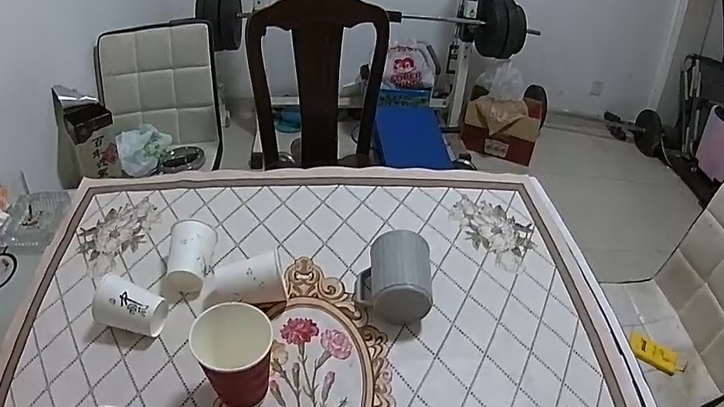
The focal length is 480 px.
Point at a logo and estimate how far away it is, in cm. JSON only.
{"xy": [127, 305], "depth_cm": 57.4}
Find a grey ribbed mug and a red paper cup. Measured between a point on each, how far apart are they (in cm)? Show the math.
Grey ribbed mug: pixel (400, 276), depth ≈ 59.4 cm
Red paper cup: pixel (236, 350), depth ≈ 48.9 cm
Offset across the image ≈ 20.1 cm
Depth offset = 59.4 − 48.9 = 10.5 cm
Straight-line distance = √(offset across the image² + depth offset²) = √(20.1² + 10.5²) = 22.7 cm
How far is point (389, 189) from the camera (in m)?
0.852
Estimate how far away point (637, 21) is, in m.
2.178
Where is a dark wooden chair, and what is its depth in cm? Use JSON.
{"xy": [319, 76], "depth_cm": 134.3}
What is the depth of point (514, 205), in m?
0.836
